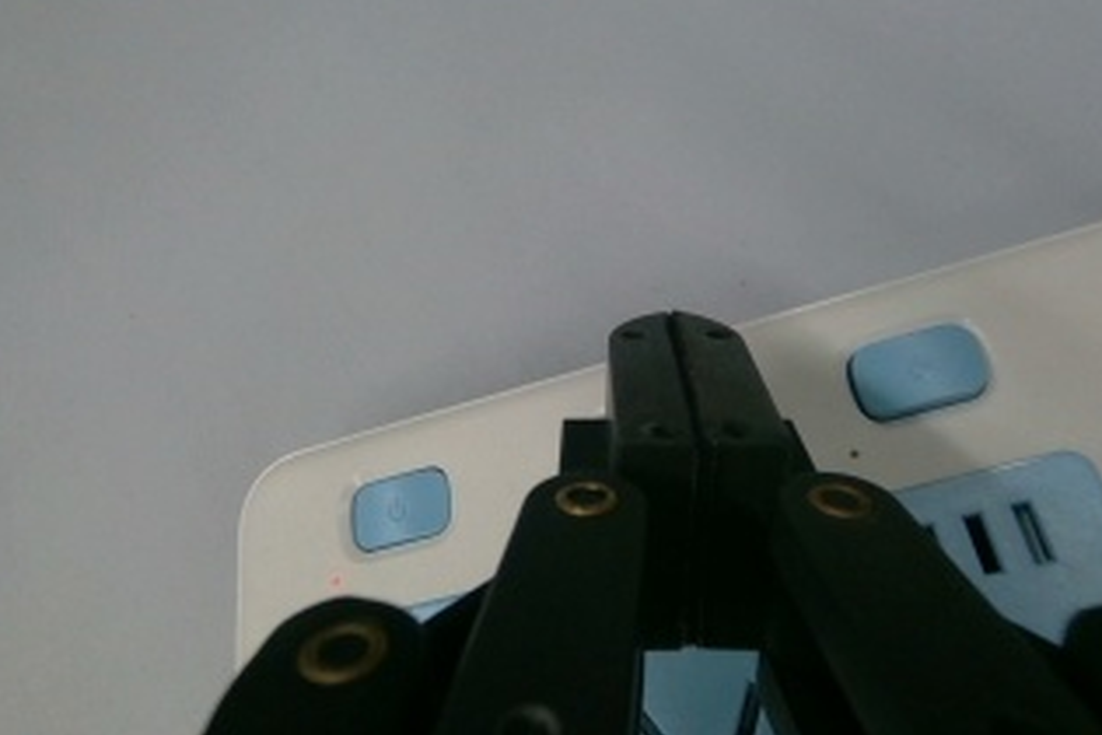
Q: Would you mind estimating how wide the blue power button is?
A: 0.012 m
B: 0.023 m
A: A: 0.012 m
